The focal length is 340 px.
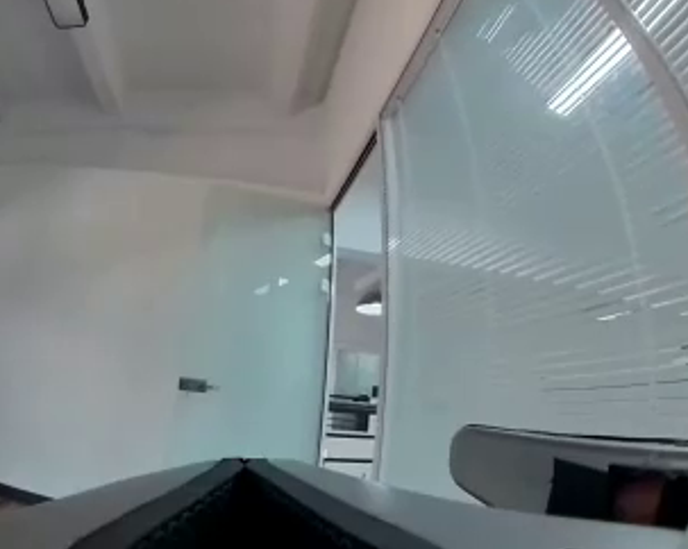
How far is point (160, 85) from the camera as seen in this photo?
99.46 inches

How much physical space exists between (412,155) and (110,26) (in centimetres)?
241.0

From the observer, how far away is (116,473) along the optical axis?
62.21 inches

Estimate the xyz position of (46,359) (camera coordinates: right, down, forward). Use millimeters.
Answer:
(-1871, 555, 1612)

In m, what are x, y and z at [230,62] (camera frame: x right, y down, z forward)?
(-0.838, -1.787, 2.500)

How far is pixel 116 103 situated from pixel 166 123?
1.615ft

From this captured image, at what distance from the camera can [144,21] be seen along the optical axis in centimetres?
192.9

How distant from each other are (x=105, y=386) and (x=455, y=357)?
1.965 metres

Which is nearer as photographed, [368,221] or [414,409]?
[414,409]

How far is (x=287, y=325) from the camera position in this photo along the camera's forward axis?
216.3 centimetres

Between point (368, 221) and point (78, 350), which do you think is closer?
point (78, 350)

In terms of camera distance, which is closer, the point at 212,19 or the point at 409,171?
the point at 409,171

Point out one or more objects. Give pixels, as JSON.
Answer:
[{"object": "tall frosted glass door", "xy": [266, 339]}]

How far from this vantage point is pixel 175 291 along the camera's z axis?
201.5 centimetres

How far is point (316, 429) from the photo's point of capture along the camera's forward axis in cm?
204.6

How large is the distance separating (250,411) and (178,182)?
5.574ft

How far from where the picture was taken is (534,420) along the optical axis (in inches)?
27.04

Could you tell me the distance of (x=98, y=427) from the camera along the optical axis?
5.334 ft
